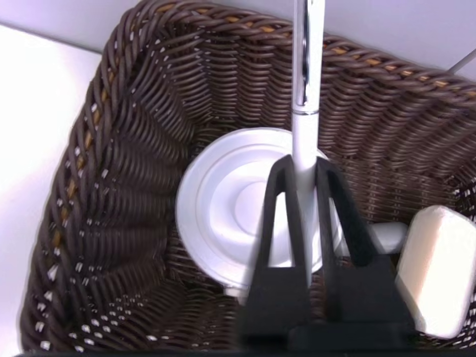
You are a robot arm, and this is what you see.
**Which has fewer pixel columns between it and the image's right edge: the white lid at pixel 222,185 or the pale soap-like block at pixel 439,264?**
the pale soap-like block

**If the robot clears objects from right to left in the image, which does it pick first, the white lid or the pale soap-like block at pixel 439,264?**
the pale soap-like block

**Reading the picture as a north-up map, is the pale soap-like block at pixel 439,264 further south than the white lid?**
yes

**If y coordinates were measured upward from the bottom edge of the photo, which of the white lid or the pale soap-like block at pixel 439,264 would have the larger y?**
the white lid

